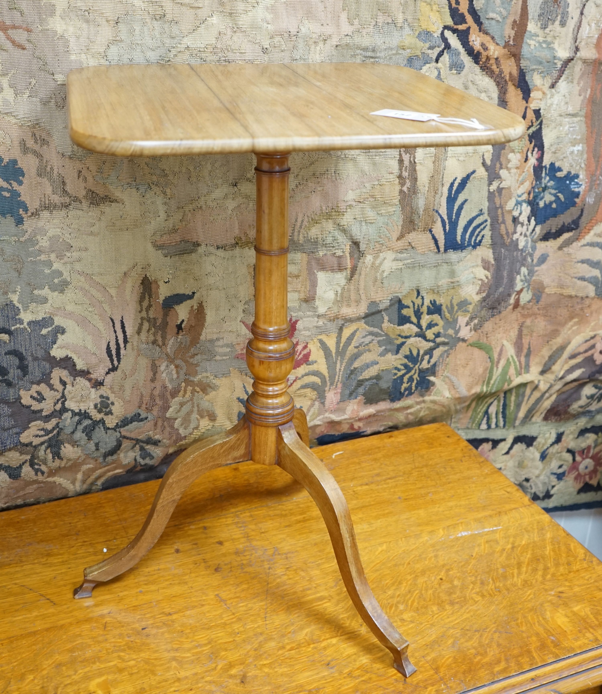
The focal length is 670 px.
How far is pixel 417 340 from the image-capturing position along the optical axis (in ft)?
3.68

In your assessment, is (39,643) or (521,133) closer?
(521,133)

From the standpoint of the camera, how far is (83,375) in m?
0.95

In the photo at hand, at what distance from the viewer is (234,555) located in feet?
2.91

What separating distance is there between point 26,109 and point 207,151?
0.40 metres

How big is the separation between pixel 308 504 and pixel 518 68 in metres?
0.71

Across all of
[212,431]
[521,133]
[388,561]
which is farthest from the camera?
[212,431]

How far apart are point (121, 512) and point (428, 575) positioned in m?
0.44

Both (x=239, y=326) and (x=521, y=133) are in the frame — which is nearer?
(x=521, y=133)

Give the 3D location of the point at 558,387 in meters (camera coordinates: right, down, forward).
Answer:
(0.48, 0.08, 1.25)

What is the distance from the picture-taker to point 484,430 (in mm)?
1249

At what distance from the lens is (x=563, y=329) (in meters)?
1.20

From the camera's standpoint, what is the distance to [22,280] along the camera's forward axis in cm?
87

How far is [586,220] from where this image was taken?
1.12 meters

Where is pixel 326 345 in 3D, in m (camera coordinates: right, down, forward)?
(0.04, 0.00, 1.06)

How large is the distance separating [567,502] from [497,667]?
71 centimetres

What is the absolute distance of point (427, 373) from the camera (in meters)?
1.15

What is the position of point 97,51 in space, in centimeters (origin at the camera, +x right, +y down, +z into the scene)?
(-24, -35, 80)

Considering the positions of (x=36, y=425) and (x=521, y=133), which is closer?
(x=521, y=133)

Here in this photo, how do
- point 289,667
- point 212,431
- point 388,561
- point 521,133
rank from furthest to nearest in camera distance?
1. point 212,431
2. point 388,561
3. point 289,667
4. point 521,133

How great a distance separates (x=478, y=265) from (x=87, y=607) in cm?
76

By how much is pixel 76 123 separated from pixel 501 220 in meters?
0.73

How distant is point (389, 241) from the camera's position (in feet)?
3.37
